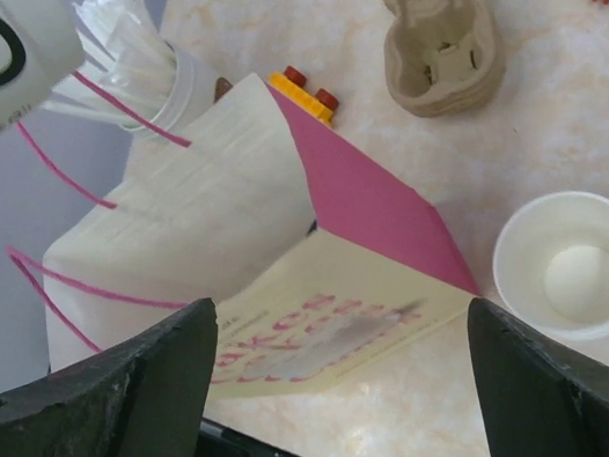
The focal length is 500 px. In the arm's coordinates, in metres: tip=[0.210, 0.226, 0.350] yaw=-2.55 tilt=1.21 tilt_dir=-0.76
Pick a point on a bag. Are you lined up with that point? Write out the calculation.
Bag: pixel (329, 295)
Going straight down, the gripper lands at: (543, 357)
Offset right in the picture ≈ -0.085 m
Offset up in the picture ≈ 0.029 m
Picture right, in the arm's axes = (cos(yaw), sin(yaw)) = (cos(-2.55), sin(-2.55)) = (-0.830, -0.558)
Picture up, in the arm's axes = (-sin(yaw), cos(yaw)) = (0.558, -0.830)
Move = offset right × picture right + offset up × picture up = -0.085 × (-0.830, -0.558) + 0.029 × (0.558, -0.830) = (0.087, 0.023) m
Target = tip + move = (0.210, 0.226) + (0.087, 0.023) = (0.297, 0.249) m
Distance to move = √(0.087² + 0.023²) = 0.090 m
Lined up (within 0.02 m)? 0.090 ≥ 0.02, so no
